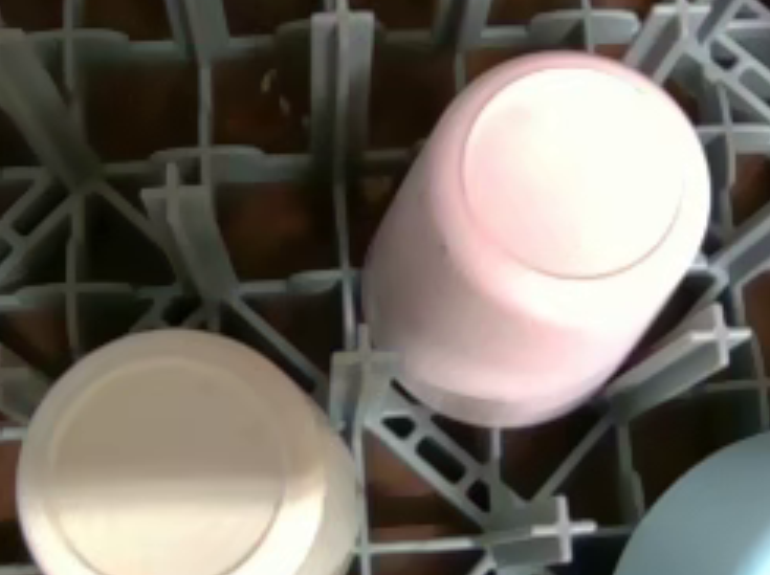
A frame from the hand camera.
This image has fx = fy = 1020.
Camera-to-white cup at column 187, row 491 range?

18.8 cm

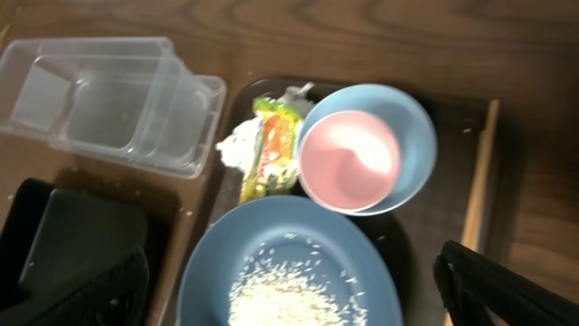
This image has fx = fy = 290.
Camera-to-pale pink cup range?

23.1 cm

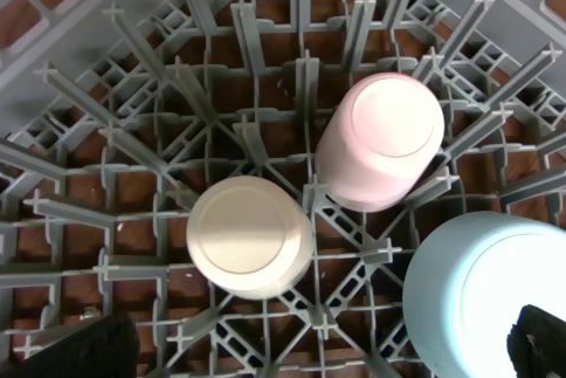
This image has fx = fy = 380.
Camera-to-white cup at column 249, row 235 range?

18.8 cm

